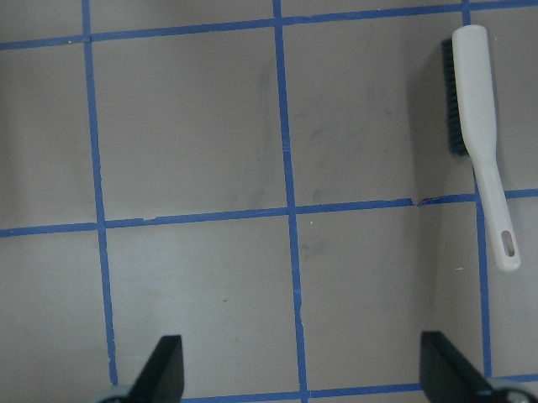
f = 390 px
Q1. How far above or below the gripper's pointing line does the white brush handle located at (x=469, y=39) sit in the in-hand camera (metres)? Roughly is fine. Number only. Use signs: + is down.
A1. -0.22

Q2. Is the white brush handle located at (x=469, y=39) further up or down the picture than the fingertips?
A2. up

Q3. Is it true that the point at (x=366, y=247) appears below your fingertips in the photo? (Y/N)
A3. N

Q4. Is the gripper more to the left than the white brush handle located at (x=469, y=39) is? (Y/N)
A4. Y

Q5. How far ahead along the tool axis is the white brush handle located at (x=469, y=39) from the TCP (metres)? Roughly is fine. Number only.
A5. 0.30

